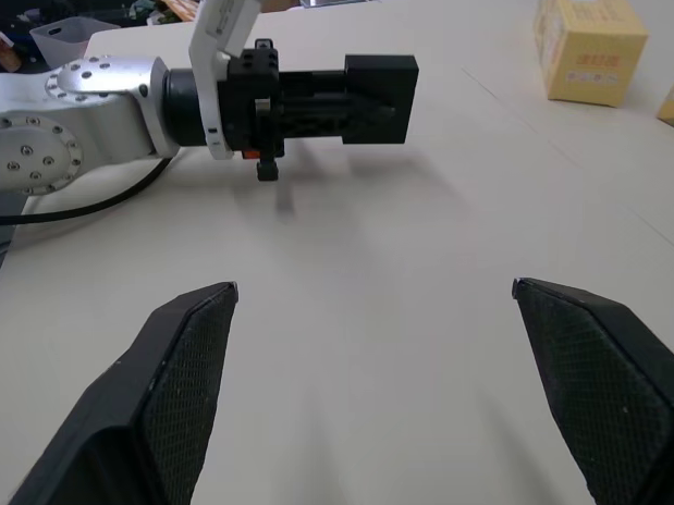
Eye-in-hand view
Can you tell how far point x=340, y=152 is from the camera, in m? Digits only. 0.332
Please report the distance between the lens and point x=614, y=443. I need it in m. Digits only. 0.067
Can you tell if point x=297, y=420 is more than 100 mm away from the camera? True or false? true
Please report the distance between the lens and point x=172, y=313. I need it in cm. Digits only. 7.7
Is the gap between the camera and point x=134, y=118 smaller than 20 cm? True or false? false
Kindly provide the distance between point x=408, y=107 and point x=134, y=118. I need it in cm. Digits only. 16.8
